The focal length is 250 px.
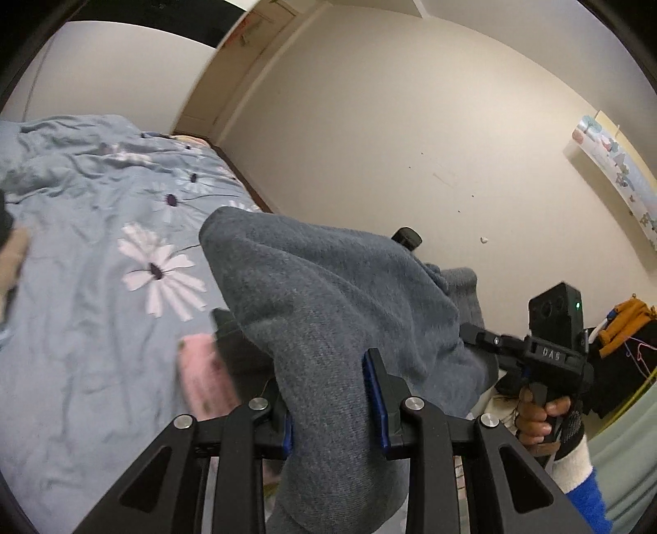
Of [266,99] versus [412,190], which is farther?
[266,99]

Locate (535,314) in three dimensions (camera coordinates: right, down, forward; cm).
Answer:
(25.7, 3.4, 24.2)

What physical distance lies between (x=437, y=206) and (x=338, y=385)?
1566 mm

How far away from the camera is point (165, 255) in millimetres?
461

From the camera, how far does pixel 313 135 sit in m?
1.80

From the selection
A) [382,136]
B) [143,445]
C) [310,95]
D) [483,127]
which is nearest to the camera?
[143,445]

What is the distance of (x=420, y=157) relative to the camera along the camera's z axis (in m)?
1.40

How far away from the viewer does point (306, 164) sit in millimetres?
1876

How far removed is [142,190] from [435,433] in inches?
28.54

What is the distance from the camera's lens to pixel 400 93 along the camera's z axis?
1359 millimetres

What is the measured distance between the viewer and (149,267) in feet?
1.33

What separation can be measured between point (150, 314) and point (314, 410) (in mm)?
423

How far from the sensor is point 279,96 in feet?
6.32

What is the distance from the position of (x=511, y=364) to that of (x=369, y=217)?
5.068ft

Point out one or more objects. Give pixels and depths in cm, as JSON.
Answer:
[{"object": "charcoal-grey sweater", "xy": [329, 296], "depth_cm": 10.8}]

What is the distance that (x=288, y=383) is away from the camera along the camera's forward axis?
82mm

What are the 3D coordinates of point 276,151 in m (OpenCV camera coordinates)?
(-0.509, -1.248, 2.027)

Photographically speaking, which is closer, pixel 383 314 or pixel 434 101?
pixel 383 314
